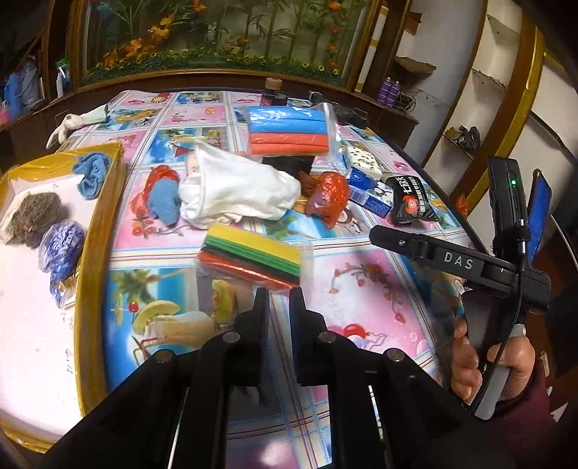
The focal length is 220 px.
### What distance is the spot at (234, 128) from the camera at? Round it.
~36 cm.

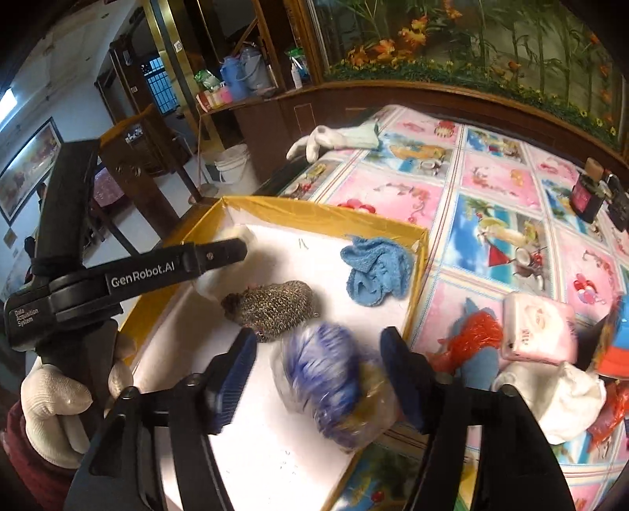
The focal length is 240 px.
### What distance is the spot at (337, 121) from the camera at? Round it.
~118 cm.

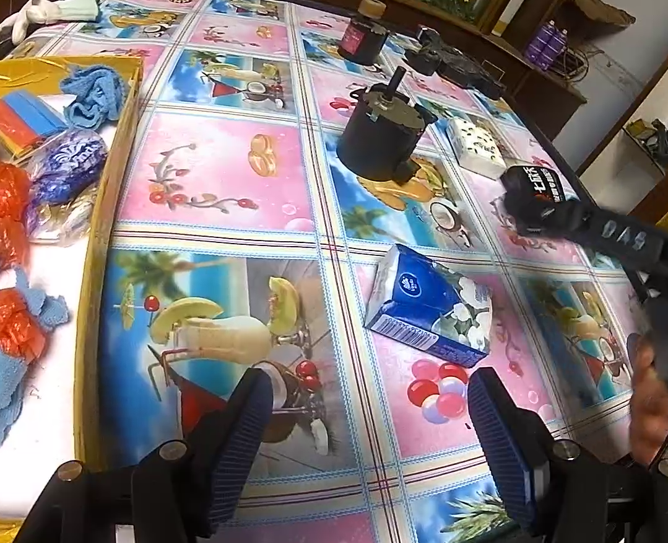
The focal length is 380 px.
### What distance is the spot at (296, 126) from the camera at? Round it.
~32 cm.

